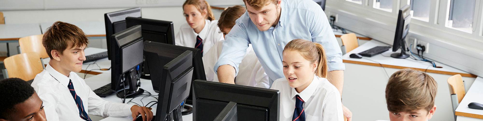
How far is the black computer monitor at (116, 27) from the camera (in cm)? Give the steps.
Edges: (110, 12), (110, 59)
Real size ≈ 33.9 cm
Size in the image = 59 − 12 = 47 px
Focal length ≈ 360 px
Distance = focal length × real size ÷ size in the image = 360 × 33.9 ÷ 47 = 259.7 cm
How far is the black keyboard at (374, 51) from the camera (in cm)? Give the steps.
Edges: (361, 55), (389, 46)
Real size ≈ 27.8 cm
Size in the image = √((389 − 361)² + (55 − 46)²) = 29 px
Distance = focal length × real size ÷ size in the image = 360 × 27.8 ÷ 29 = 345.1 cm
